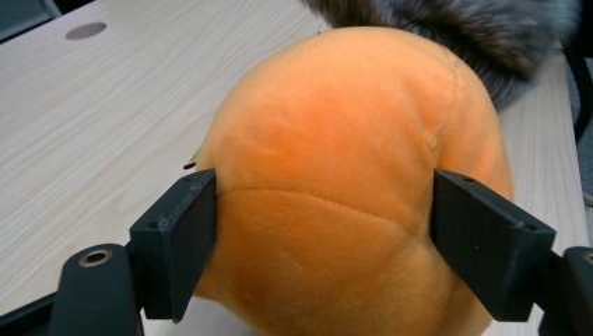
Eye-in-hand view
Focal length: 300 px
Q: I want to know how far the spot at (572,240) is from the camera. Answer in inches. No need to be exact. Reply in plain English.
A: In camera coordinates, the spot at (572,240) has a depth of 6 inches.
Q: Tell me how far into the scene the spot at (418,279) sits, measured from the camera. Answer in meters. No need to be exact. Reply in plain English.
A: Looking through the camera, the spot at (418,279) is about 0.08 meters away.
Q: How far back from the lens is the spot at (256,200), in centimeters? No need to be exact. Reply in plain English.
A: Along the camera's viewing axis, the spot at (256,200) is 9 centimeters out.
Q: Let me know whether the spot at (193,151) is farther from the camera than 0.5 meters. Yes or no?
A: No
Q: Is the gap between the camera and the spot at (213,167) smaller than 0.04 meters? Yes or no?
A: No
